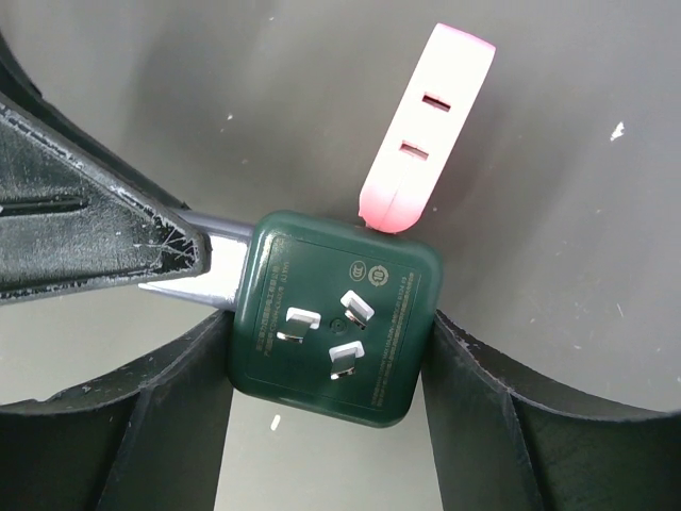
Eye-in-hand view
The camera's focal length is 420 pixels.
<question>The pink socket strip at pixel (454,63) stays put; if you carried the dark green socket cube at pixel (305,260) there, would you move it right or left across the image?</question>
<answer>Right</answer>
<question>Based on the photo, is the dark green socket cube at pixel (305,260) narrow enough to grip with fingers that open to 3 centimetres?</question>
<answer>No</answer>
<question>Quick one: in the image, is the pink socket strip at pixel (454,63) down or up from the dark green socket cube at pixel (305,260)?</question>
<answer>Up</answer>
